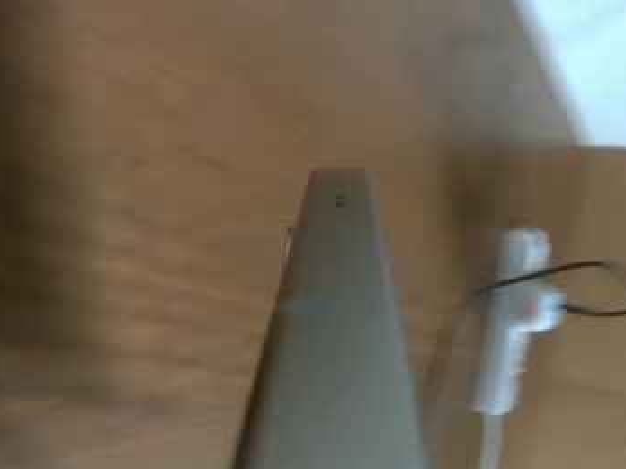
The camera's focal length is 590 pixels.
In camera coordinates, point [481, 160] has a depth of 52.9 cm.
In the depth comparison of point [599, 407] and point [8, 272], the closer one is point [8, 272].
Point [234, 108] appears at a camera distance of 24.6 cm.
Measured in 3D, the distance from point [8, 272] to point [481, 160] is 43.7 cm.
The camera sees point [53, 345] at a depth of 18.8 cm.
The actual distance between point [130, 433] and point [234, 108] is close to 13.5 cm.
